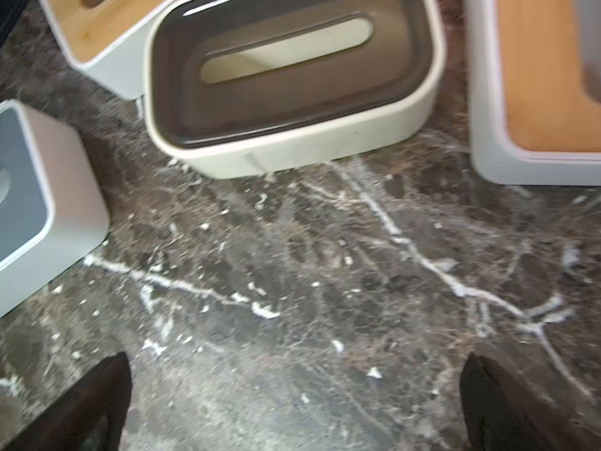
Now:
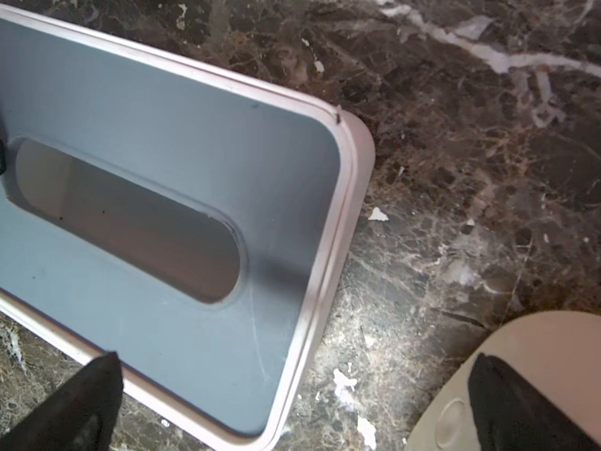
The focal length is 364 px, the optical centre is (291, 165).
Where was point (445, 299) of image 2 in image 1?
[414, 447]
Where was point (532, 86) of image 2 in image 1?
[477, 309]
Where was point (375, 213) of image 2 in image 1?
[372, 371]
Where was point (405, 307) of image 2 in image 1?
[385, 448]
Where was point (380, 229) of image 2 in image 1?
[374, 384]
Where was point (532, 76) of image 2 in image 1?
[477, 303]
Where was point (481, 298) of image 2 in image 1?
[438, 450]
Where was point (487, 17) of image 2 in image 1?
[454, 260]
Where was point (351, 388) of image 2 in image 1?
out of view
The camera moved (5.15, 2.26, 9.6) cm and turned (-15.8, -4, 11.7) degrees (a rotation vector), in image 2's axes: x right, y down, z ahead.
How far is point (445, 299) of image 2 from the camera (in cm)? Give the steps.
In image 1: (414, 447)
Lens distortion: small, but non-square pixels can throw off triangulation
Depth by eye ≈ 16.1 cm
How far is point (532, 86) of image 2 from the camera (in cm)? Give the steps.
In image 1: (477, 309)
Lens distortion: small, but non-square pixels can throw off triangulation
Depth by eye ≈ 14.5 cm
